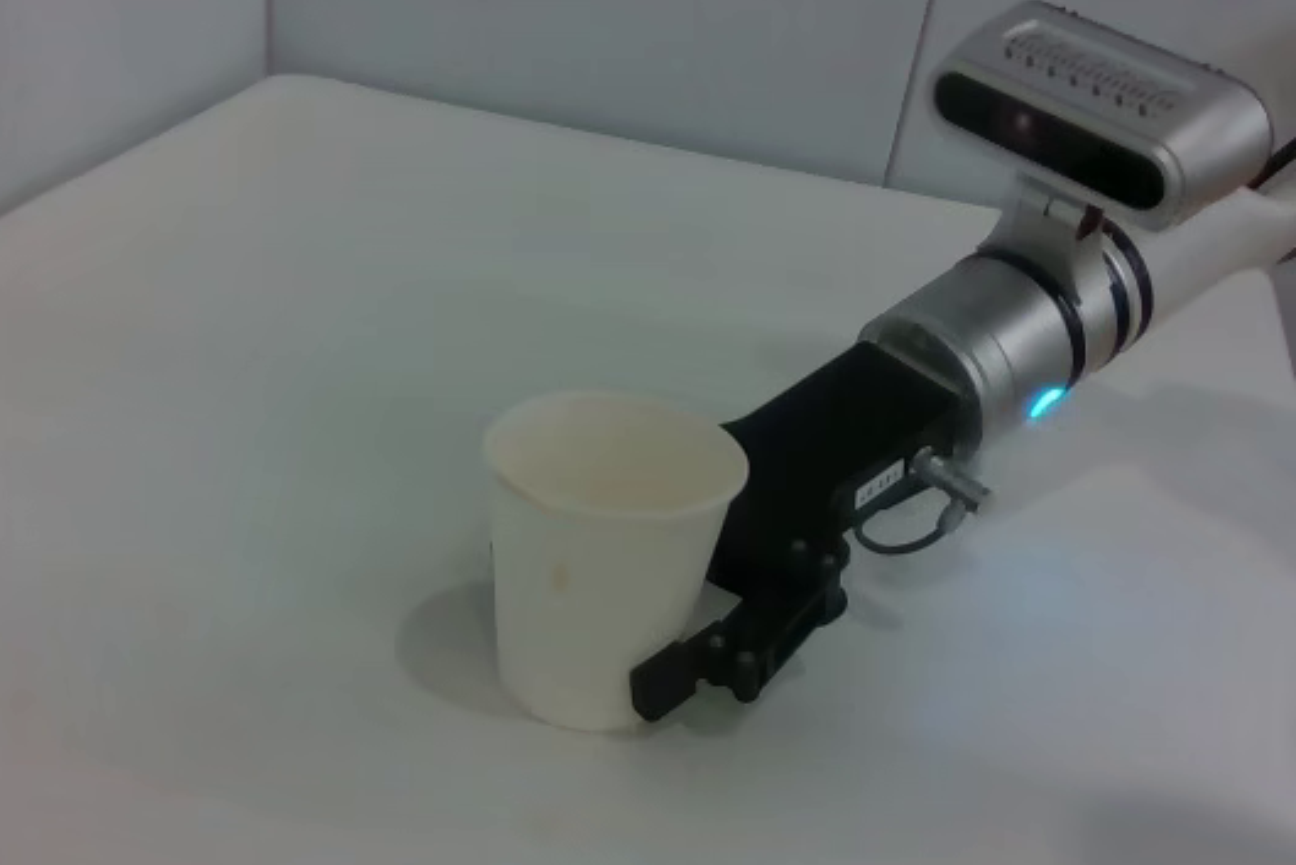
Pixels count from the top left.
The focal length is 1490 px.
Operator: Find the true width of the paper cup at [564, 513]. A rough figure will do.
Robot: 62mm
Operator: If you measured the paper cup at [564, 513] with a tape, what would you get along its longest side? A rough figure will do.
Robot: 96mm
